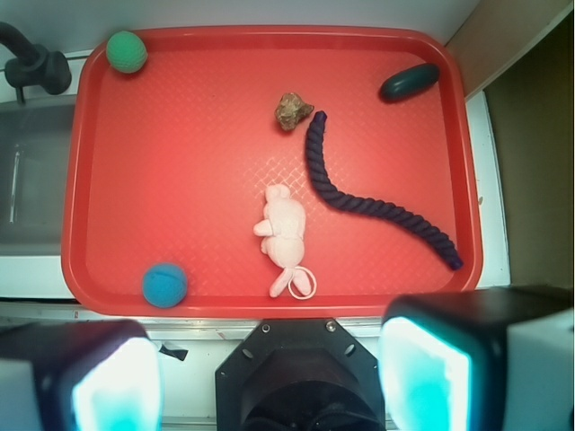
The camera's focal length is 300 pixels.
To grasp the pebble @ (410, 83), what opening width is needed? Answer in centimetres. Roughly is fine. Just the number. 3
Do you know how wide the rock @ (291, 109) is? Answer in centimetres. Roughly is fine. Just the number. 3
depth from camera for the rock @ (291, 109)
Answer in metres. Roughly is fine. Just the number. 0.28
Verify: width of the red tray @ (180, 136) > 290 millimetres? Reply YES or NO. YES
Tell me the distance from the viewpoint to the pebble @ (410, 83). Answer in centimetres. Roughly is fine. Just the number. 29
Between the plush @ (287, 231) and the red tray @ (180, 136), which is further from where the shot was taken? red tray
